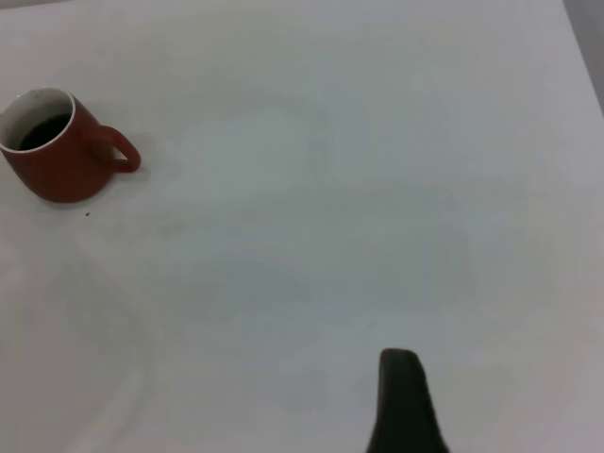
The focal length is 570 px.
1. Point to the red cup.
<52, 152>
2. From this vantage point, how far off is the point at <353, 417>? No need to be exact.
About 18 inches.
